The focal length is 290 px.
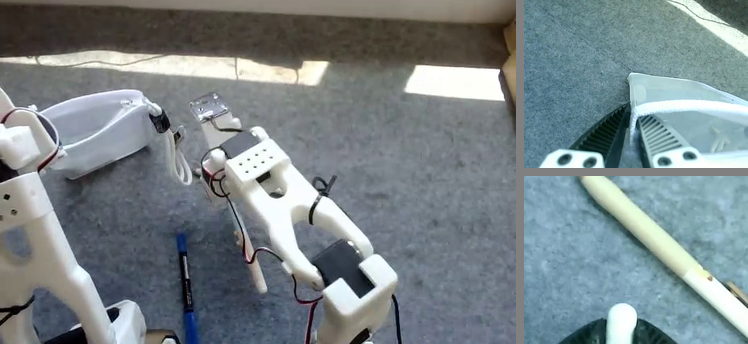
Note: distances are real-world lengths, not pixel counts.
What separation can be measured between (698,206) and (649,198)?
2.3cm

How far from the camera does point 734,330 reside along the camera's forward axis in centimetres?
15.1

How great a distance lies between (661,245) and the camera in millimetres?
134

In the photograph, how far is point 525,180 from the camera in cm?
13.8

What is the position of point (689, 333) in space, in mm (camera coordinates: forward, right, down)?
(152, 28, 39)

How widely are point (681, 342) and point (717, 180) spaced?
0.082 metres

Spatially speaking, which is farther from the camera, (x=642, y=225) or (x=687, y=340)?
(x=687, y=340)

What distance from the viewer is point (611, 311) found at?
12.4cm

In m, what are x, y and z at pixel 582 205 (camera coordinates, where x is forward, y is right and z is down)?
(0.140, -0.025, -0.025)

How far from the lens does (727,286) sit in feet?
0.466

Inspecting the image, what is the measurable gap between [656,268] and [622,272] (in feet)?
0.056

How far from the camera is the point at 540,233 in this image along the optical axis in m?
0.144

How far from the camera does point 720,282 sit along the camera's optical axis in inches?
5.72

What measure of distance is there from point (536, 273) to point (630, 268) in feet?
0.157

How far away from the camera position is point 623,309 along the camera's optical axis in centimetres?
12.4

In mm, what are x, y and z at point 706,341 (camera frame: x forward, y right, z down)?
(153, 37, 43)

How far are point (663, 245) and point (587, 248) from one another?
1.47 inches

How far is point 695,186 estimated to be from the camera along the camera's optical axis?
0.446 feet
